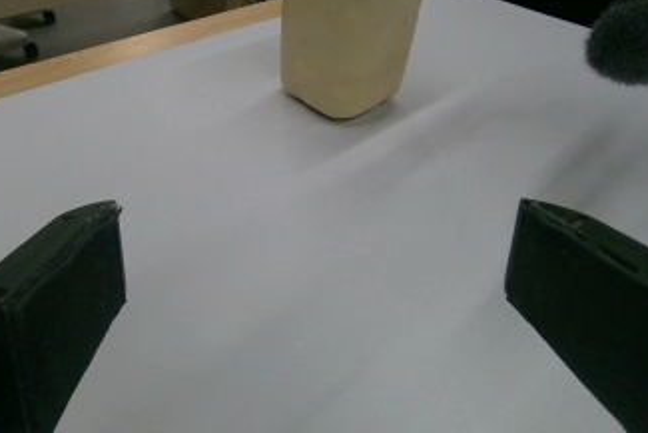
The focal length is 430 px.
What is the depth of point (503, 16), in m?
0.52
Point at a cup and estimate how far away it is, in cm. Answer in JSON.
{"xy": [351, 28], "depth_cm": 28.8}
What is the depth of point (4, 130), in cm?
33.0
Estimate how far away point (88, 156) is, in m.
0.31
